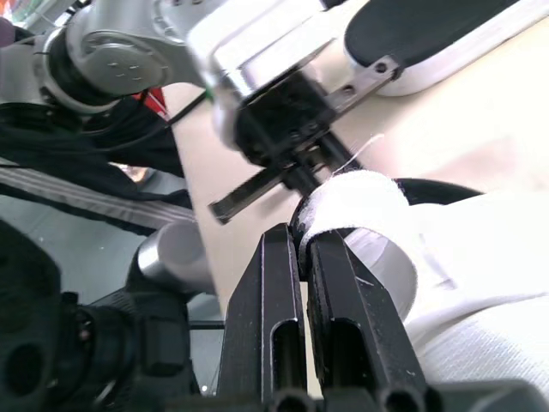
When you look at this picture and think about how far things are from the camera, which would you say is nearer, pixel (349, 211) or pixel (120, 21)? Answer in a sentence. Pixel (349, 211) is the nearer one.
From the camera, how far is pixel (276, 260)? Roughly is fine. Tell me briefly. About 7 cm.
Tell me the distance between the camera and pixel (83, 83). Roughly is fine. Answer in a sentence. Pixel (83, 83) sits about 24 cm away.
